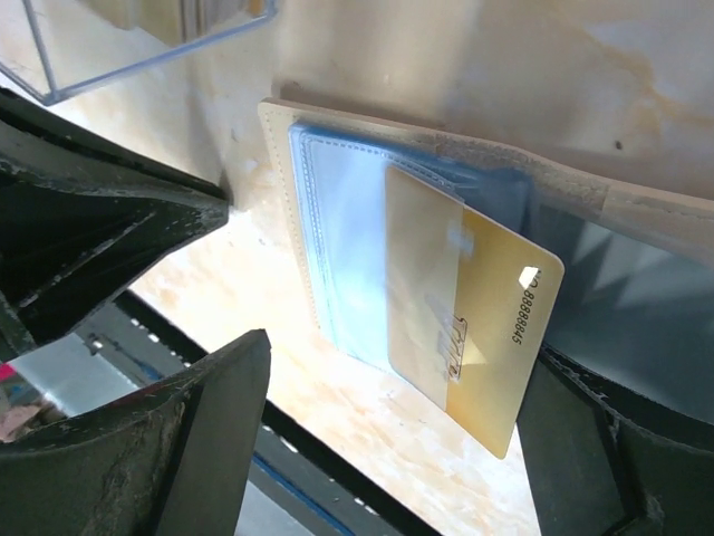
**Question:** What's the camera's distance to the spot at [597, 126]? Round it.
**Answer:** 0.10 m

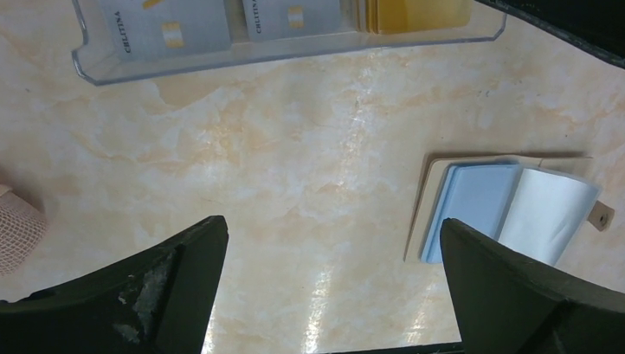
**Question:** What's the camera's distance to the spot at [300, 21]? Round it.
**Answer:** 0.22 m

